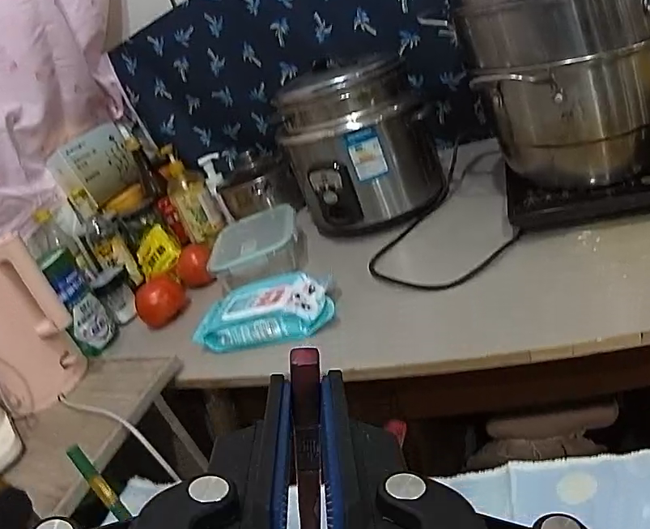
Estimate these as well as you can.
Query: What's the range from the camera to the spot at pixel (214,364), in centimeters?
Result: 65.6 cm or so.
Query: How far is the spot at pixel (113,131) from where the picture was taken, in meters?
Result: Around 1.144 m.
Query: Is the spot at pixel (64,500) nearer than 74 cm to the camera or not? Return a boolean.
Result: true
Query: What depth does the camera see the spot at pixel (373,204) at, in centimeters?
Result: The camera is 77.8 cm from the spot at pixel (373,204).
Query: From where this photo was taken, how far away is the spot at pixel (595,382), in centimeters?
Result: Estimated at 58.0 cm.
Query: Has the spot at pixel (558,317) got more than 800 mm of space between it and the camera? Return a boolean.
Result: false
